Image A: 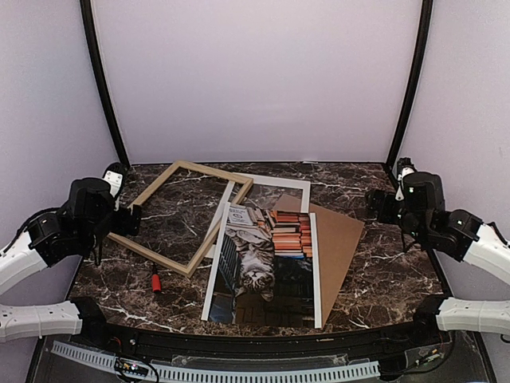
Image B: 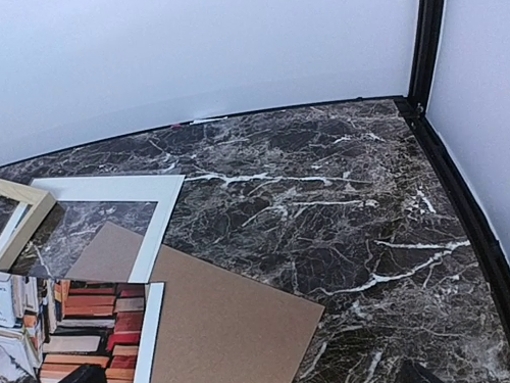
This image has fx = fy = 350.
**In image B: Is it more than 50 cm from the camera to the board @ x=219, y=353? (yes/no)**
No.

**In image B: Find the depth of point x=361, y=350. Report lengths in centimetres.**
About 29.3 cm.

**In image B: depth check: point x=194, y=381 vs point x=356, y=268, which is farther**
Point x=356, y=268.

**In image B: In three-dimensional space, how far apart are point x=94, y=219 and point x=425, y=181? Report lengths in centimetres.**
About 45.4 cm.

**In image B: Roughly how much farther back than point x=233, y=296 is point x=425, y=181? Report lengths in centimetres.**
About 7.1 cm.

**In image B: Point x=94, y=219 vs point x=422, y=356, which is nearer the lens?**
Point x=422, y=356.

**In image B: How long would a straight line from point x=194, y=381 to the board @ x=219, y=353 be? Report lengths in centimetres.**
About 3.7 cm.

